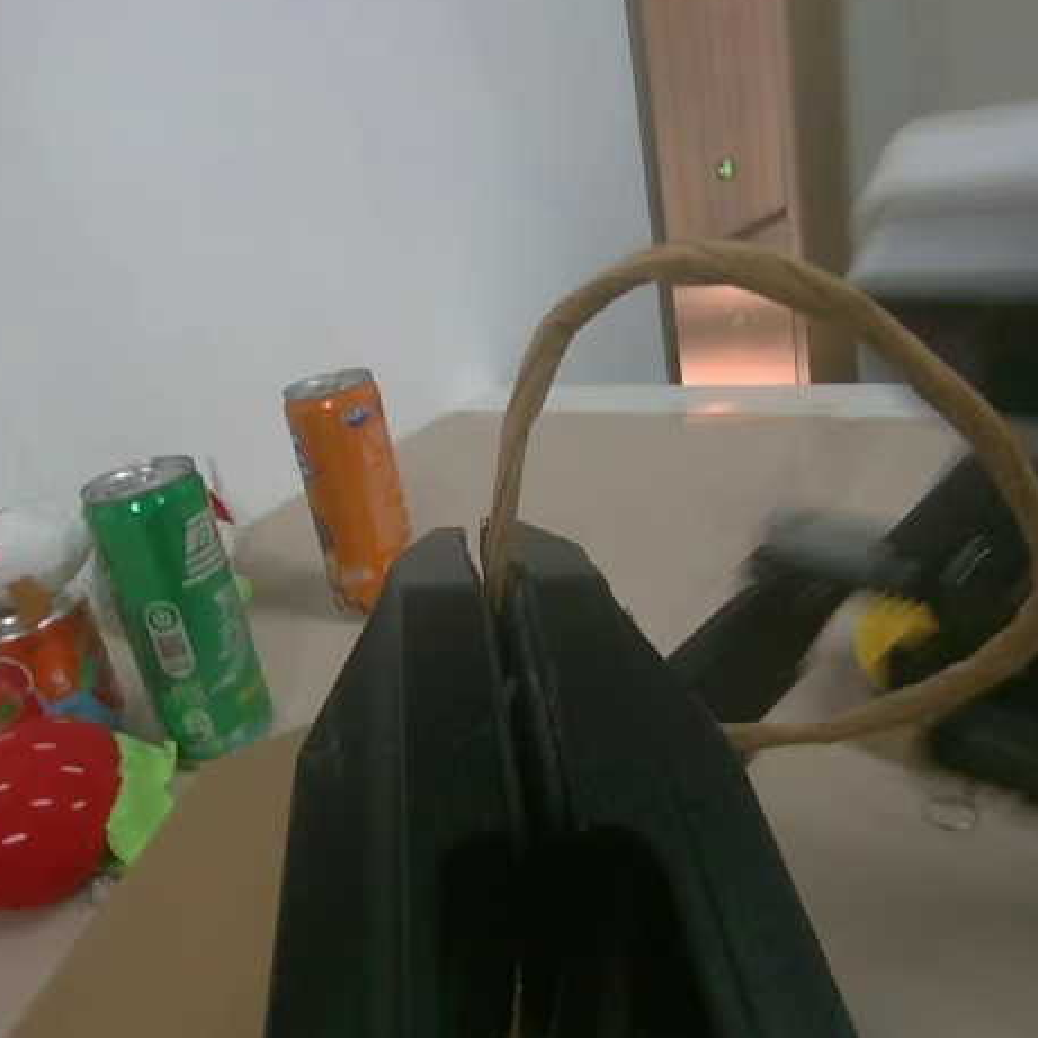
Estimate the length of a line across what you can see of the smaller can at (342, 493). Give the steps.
Actual size ≈ 5.2 cm
Edge pixels: (310, 501), (397, 480)
Size in the image = √((397 − 310)² + (501 − 480)²) = 89 px
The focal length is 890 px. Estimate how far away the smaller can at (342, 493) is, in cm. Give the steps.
Distance = focal length × actual size / size in the image = 890 × 5.2 / 89 = 52.0 cm
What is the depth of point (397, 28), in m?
0.829
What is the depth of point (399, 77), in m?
0.833
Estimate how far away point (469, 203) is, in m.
0.908
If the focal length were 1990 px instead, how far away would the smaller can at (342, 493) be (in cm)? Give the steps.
Distance = focal length × actual size / size in the image = 1990 × 5.2 / 89 = 116.3 cm
